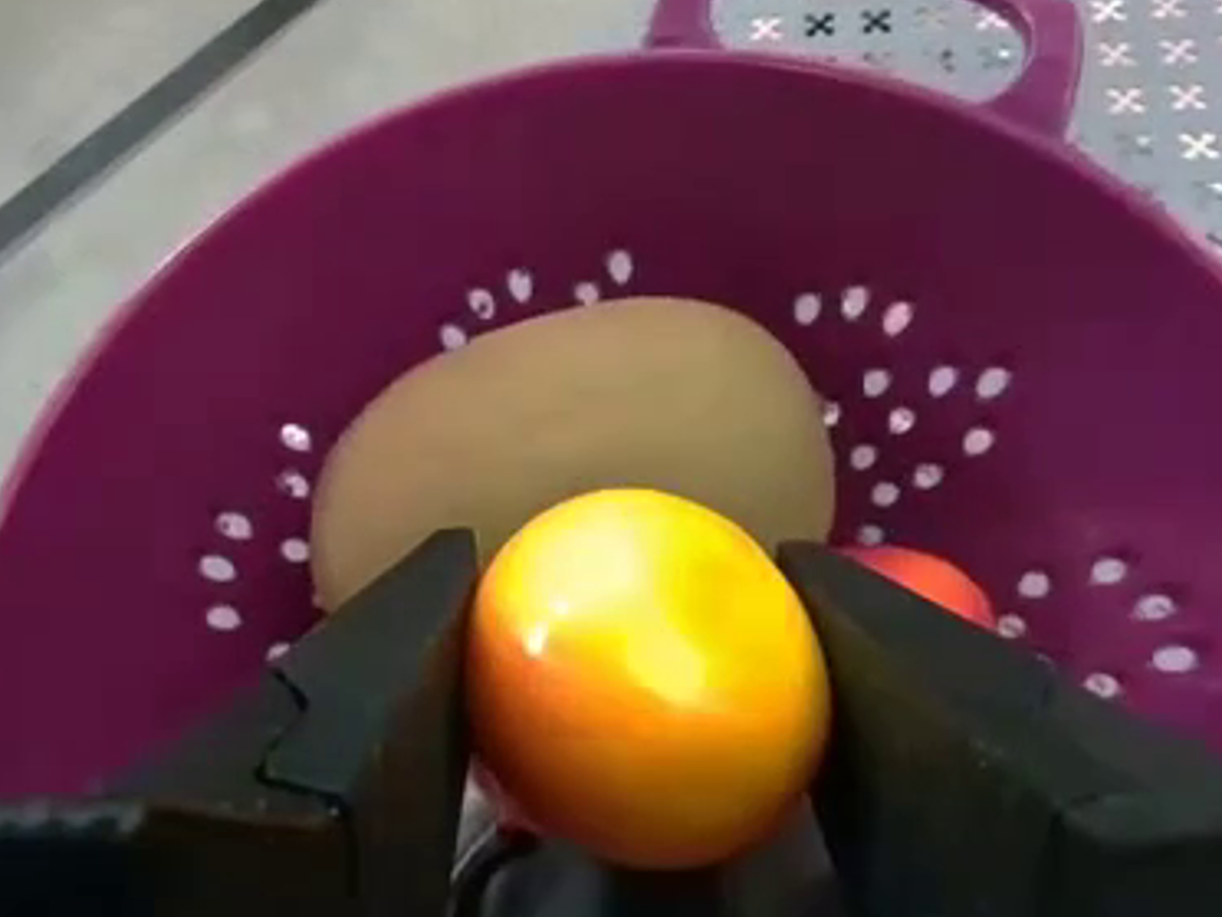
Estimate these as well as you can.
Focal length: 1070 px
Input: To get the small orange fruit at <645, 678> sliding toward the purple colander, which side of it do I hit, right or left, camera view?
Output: right
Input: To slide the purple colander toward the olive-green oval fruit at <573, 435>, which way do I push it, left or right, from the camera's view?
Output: right
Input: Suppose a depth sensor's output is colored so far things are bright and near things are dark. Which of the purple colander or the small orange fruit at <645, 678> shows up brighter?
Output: the purple colander
